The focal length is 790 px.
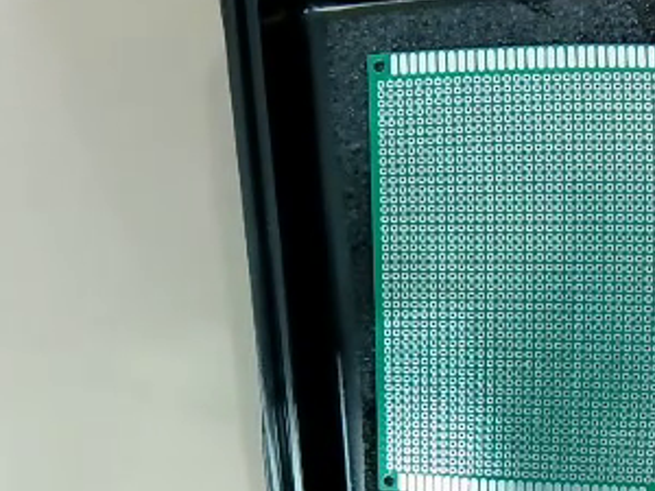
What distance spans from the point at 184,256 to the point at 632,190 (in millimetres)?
133

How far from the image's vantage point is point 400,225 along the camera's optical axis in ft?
0.693

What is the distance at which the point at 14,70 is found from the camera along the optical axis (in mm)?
253

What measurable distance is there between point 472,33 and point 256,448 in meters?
0.140

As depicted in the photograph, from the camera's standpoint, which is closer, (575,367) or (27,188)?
(575,367)

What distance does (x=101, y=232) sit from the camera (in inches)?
9.81

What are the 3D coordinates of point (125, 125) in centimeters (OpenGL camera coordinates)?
(-6.4, 3.9, -24.3)

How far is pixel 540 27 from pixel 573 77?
0.015 m

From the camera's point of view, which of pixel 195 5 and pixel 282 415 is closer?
pixel 282 415

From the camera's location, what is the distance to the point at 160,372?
9.77 inches

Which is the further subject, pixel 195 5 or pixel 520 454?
pixel 195 5

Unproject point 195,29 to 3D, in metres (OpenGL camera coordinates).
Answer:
(-0.040, 0.066, -0.232)

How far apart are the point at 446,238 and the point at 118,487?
14.4 centimetres

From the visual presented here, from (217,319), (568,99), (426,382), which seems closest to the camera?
(568,99)

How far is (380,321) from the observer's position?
8.50 inches

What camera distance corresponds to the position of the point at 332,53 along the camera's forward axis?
212mm

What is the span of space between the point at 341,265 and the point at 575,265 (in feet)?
0.208

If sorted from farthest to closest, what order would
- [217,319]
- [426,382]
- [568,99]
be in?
[217,319]
[426,382]
[568,99]

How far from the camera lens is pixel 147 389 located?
0.821ft

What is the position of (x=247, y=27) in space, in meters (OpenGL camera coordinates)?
(-0.020, 0.056, -0.195)

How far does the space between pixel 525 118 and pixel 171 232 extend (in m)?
0.112

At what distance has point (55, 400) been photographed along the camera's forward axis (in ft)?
0.860

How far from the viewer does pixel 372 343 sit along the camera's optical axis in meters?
0.217
